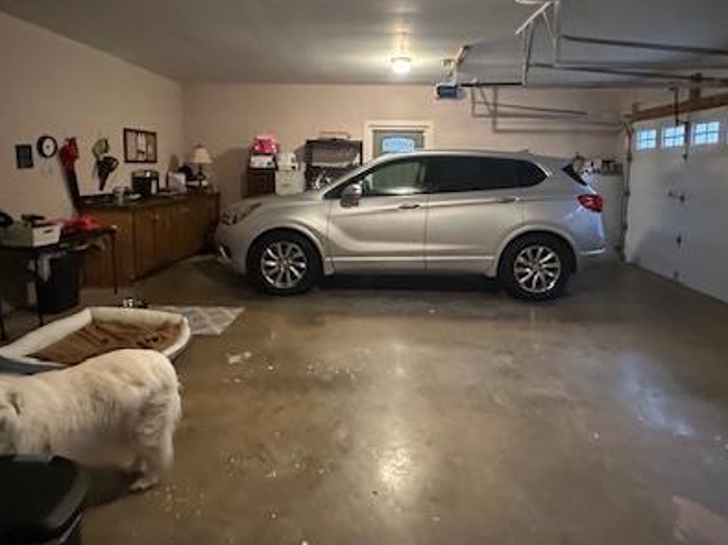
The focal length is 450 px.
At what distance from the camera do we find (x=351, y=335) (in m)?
3.54

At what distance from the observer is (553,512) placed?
1.85 meters

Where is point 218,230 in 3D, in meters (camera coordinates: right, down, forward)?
(-1.48, -0.48, 4.70)

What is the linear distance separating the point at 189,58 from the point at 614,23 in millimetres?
4437

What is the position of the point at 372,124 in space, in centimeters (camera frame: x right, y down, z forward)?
(14, -231, 668)

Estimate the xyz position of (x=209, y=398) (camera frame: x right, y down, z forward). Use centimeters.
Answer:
(-85, 67, 269)

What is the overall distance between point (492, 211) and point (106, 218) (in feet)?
12.7

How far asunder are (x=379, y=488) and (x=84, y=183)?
4.51 m

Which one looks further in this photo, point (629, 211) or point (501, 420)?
point (629, 211)

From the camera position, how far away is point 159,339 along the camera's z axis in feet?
10.5

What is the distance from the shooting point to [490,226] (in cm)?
422

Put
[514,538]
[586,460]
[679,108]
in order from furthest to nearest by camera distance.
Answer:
[679,108], [586,460], [514,538]

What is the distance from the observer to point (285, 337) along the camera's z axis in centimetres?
351

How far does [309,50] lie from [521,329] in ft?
11.3

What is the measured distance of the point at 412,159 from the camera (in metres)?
4.32

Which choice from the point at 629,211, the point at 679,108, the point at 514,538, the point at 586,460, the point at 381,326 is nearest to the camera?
the point at 514,538

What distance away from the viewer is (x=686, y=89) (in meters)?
4.74

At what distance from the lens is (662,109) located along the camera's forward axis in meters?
5.17

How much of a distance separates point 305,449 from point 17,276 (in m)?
3.33

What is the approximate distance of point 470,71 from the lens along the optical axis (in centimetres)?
548

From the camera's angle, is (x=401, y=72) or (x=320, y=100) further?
(x=320, y=100)

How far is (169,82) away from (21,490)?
644 cm
